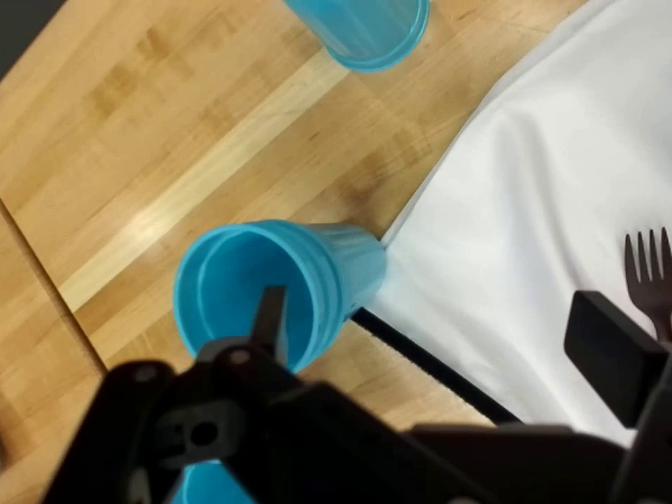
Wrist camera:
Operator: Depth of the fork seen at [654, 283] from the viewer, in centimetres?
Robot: 30.1 centimetres
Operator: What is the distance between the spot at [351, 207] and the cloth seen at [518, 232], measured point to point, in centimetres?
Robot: 11.2 centimetres
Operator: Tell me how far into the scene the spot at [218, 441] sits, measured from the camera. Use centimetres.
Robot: 11.3 centimetres
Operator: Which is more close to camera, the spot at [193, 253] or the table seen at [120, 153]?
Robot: the spot at [193, 253]
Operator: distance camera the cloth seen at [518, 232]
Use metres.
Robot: 0.322 metres
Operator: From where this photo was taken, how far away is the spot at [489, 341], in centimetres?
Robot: 33.5 centimetres
